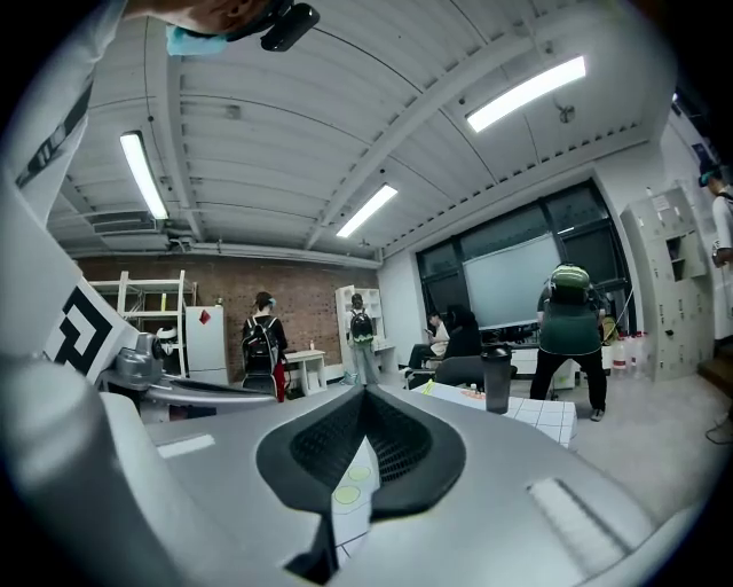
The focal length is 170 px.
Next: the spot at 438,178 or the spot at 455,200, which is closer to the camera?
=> spot at 438,178
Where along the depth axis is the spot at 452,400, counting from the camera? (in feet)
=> 2
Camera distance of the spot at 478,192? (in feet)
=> 8
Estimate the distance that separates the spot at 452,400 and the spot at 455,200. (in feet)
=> 10
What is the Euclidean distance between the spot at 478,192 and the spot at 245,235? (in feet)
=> 14
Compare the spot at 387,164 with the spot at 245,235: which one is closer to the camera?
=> spot at 387,164
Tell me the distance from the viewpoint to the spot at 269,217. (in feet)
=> 8
